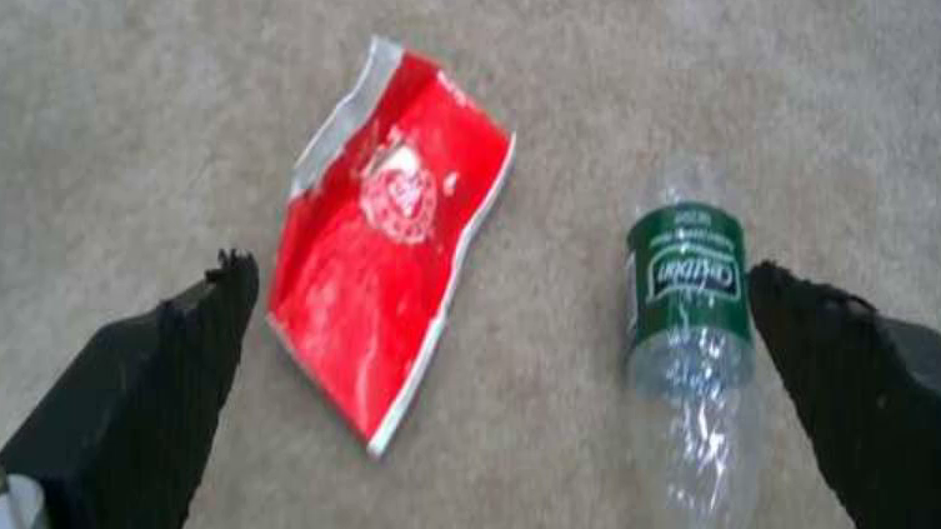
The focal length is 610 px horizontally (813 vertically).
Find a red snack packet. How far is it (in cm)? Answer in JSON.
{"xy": [400, 176], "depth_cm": 30.2}
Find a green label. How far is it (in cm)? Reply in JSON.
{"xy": [687, 280], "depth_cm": 28.2}
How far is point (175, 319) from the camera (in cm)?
9.5
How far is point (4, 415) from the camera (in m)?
0.26
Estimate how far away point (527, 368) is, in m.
0.32
